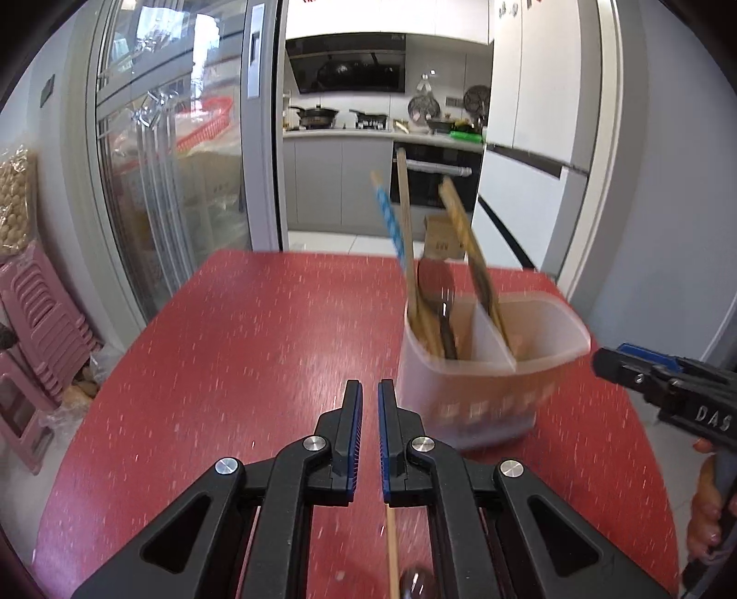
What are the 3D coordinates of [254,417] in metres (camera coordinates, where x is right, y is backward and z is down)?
(-0.126, -0.271, 0.109)

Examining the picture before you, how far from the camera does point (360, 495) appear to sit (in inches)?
8.42

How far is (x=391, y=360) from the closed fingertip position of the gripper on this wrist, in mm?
221

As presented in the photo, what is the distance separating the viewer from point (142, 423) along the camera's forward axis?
0.774 feet

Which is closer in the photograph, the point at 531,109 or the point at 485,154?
the point at 531,109

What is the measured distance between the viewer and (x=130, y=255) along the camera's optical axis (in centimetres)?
72.2

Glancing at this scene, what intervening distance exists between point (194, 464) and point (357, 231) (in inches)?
79.22

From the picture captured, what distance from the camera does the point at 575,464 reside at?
222mm

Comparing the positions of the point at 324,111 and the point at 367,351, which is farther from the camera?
the point at 324,111

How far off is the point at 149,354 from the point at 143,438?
0.487 feet

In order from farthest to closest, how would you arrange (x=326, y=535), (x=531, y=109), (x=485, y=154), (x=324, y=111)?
(x=324, y=111)
(x=485, y=154)
(x=531, y=109)
(x=326, y=535)

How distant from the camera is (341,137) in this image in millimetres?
1652

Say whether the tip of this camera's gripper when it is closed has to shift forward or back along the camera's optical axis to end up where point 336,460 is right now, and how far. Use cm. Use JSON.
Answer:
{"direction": "back", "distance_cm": 6.0}

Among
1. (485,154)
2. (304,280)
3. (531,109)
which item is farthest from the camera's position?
(485,154)

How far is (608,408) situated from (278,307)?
0.515 metres

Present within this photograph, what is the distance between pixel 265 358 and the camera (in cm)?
33.9

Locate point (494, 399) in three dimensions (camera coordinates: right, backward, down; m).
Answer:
(0.092, -0.192, 0.063)

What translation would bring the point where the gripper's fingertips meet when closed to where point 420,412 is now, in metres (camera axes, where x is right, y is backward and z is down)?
(0.037, -0.075, 0.039)

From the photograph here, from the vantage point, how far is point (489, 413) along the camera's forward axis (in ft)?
0.687

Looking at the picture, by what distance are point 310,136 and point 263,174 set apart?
1.530 m

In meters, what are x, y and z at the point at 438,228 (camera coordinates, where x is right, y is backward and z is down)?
(0.426, -1.738, -0.553)

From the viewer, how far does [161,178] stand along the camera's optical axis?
1.721ft

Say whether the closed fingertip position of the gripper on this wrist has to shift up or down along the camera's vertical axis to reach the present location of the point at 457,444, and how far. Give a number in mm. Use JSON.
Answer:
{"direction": "down", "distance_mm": 85}

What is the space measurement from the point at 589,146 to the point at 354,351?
65.3 cm

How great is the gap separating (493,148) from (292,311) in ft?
3.856

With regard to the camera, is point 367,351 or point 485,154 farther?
point 485,154

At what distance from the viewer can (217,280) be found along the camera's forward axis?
484 mm
